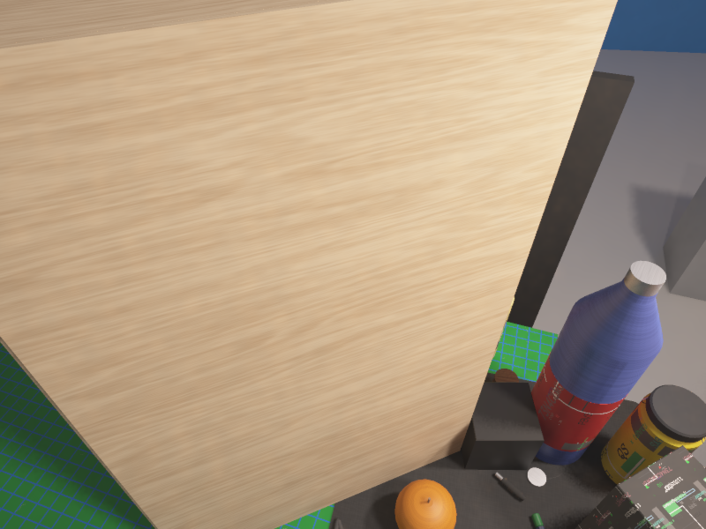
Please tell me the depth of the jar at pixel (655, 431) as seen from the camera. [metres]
Roughly 0.541 m

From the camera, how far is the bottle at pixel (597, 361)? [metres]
Roughly 0.496 m

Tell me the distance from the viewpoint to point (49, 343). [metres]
Roughly 0.279 m

